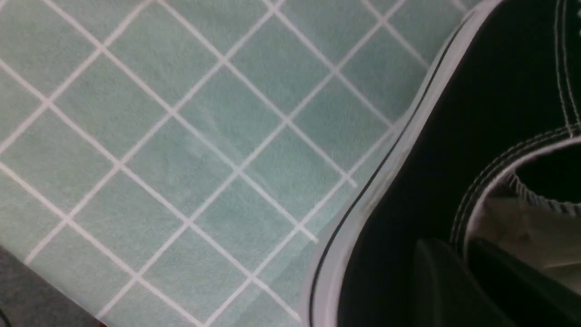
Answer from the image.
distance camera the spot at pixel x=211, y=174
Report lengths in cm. It's roughly 23.1cm from the lens.
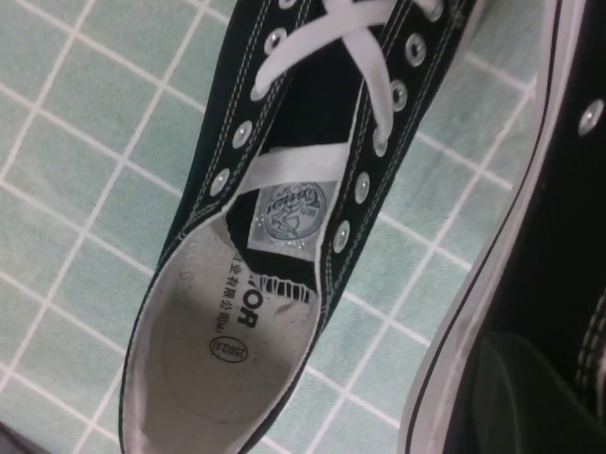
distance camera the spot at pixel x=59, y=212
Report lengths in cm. It's roughly 27.5cm from the lens.
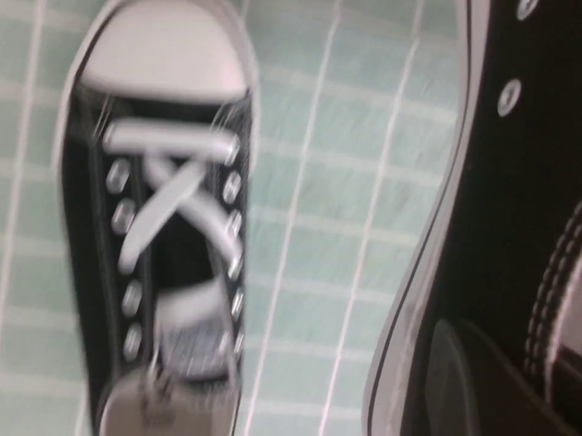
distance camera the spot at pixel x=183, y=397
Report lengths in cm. It's roughly 22.6cm from the lens.
